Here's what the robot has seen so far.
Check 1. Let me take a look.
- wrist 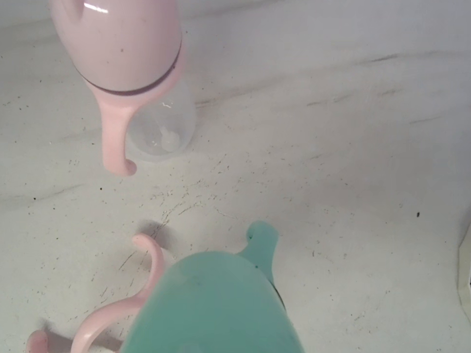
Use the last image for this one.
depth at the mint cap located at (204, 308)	0.091 m
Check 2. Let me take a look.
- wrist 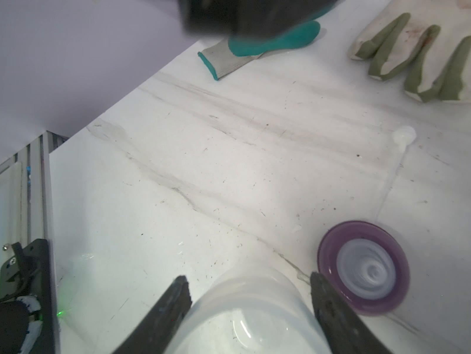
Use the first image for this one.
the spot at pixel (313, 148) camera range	0.339 m
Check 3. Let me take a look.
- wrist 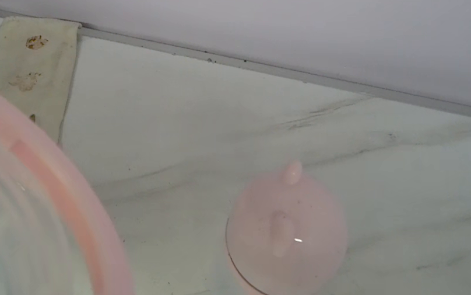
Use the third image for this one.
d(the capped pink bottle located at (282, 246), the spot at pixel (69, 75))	0.382 m
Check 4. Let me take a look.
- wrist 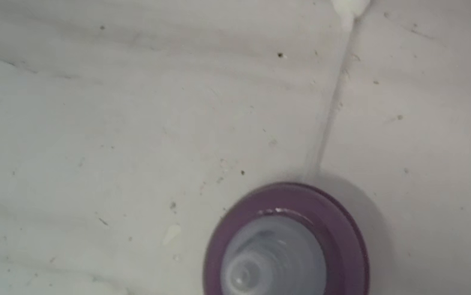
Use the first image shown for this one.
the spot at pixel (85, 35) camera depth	0.160 m
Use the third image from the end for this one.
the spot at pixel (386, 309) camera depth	0.144 m
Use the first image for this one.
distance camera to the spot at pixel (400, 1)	0.392 m
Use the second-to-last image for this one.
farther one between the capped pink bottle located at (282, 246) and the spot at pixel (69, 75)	the spot at pixel (69, 75)
